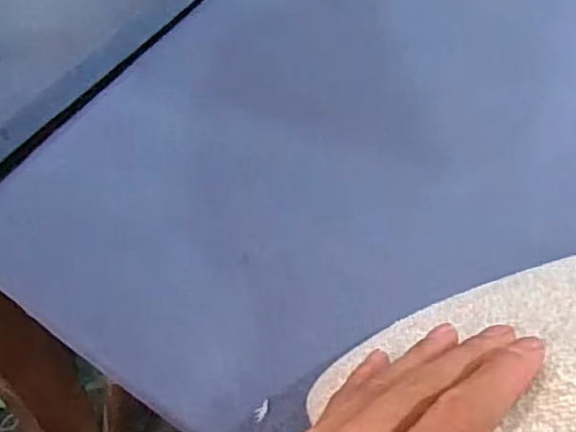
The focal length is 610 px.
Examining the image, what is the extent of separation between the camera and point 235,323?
1.365ft

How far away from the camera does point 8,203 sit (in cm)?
44.8

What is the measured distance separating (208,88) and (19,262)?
224 millimetres

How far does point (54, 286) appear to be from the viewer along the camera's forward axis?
418mm

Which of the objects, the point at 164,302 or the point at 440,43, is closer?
the point at 164,302

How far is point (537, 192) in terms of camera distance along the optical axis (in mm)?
500

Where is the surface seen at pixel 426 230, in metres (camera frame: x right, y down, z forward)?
(0.105, 0.011, 0.468)

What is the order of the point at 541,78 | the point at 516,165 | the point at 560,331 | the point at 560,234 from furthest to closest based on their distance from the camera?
the point at 541,78 > the point at 516,165 > the point at 560,234 > the point at 560,331

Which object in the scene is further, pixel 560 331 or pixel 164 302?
pixel 164 302

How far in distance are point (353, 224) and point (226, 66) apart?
204 mm

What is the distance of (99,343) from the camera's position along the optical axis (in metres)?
0.401

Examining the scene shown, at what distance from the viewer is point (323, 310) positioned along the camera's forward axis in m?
0.424

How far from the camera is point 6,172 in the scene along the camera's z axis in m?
0.469

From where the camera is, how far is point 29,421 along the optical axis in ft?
3.435

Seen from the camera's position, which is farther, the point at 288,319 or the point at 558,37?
the point at 558,37

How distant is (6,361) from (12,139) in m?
0.682

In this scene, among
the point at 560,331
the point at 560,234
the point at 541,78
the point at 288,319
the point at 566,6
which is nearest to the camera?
the point at 560,331

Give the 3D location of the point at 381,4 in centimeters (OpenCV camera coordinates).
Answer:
(9.9, -22.6, 64.8)

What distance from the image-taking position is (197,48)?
0.568 metres

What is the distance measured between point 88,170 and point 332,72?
0.249 meters

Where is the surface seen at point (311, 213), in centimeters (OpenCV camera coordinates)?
(1.8, -0.2, 47.7)

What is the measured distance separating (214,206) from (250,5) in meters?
0.254

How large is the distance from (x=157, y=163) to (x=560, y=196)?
1.066 feet
